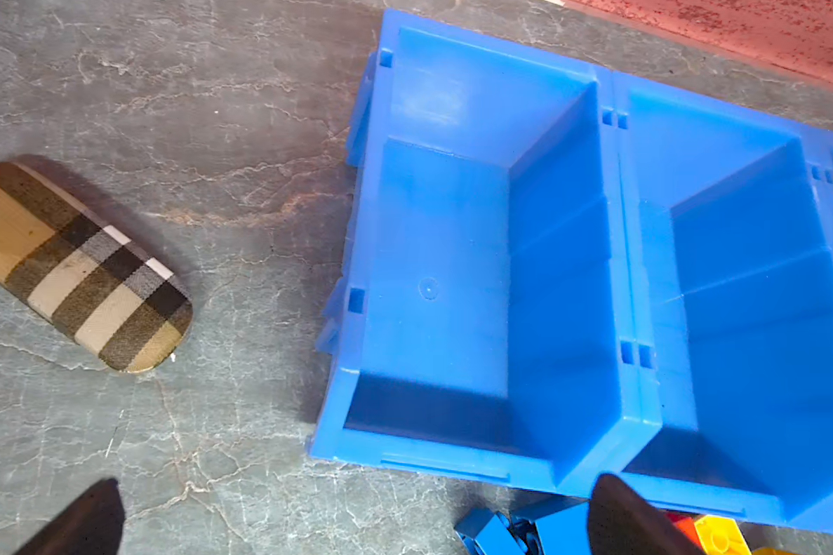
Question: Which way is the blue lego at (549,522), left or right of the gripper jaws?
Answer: Right

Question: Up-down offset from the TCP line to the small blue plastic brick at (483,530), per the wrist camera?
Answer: Down by 7.1 in

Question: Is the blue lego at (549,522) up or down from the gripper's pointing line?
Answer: Down

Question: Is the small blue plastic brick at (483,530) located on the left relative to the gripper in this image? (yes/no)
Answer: No

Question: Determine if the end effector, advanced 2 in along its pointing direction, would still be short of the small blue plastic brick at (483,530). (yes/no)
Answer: Yes

